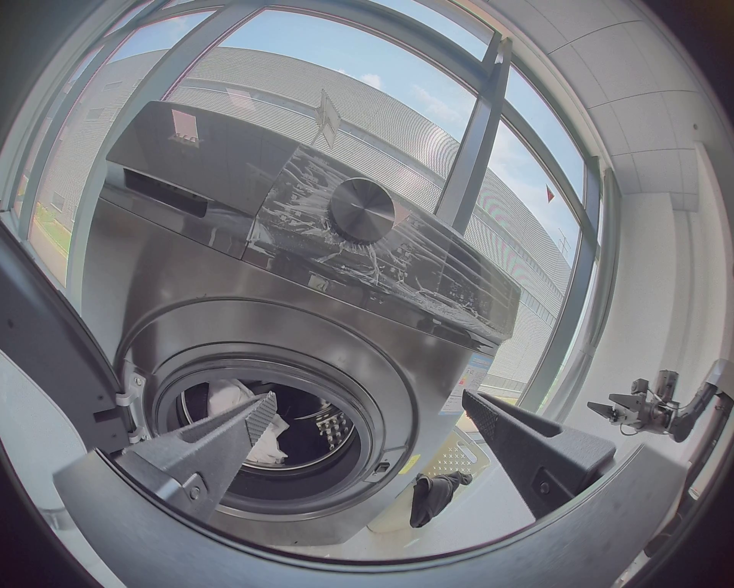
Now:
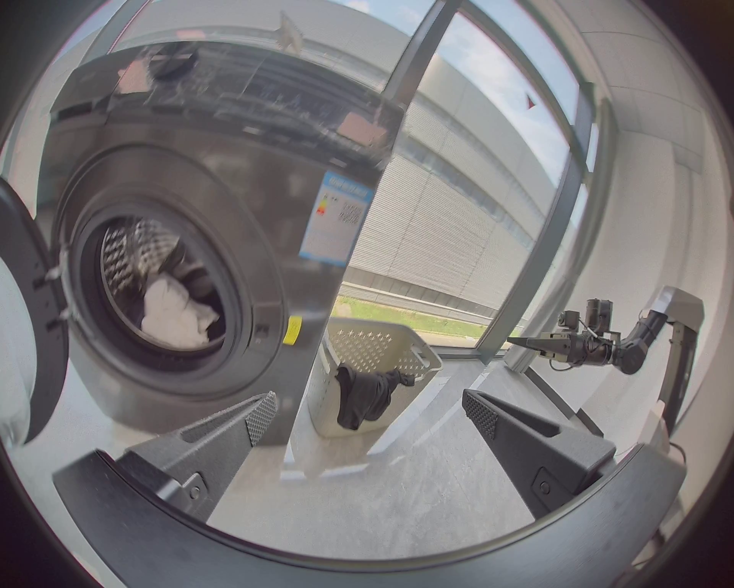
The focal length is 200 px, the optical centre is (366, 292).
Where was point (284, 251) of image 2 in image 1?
[428, 413]
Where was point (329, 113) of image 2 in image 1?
[488, 309]
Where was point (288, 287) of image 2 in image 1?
[420, 436]
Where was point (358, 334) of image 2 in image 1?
hidden
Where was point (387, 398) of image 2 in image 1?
[450, 497]
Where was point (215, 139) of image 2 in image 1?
[400, 328]
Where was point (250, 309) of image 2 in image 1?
[379, 453]
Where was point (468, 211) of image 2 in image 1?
hidden
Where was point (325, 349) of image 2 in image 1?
hidden
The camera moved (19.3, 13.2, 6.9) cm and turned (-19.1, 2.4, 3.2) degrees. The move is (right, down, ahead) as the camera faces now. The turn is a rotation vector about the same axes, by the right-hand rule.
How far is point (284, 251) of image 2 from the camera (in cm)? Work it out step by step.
Same point in image 1: (428, 413)
Lens distortion: too large to triangulate
Depth: about 24.4 cm
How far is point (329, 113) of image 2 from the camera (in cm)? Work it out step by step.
Same point in image 1: (488, 309)
Lens distortion: too large to triangulate
Depth: about 17.5 cm
